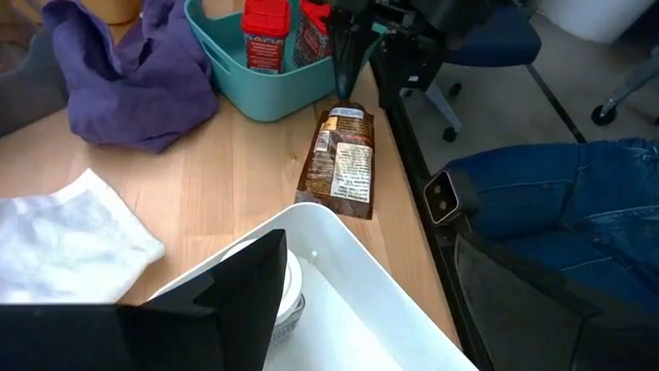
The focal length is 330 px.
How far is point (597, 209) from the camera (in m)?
0.56
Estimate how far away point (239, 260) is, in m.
0.08
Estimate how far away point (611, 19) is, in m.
2.37
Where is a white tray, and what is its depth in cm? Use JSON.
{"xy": [365, 330], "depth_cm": 27.9}
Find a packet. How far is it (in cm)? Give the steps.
Position in the image: (335, 184)
Edges: (308, 150), (373, 163)
Size in the image = sqrt((373 - 308)^2 + (163 - 150)^2) = 66 px
Actual size: about 7.1 cm
Depth = focal length * actual size / size in the image = 330 * 7.1 / 66 = 35.5 cm
